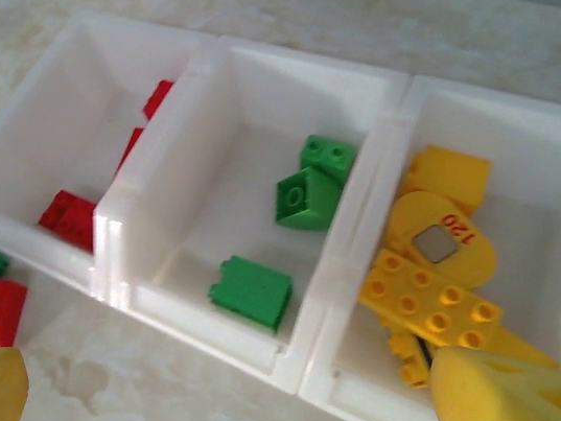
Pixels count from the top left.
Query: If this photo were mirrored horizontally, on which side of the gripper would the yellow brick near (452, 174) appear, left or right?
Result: left
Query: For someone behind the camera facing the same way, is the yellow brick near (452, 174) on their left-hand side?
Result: no
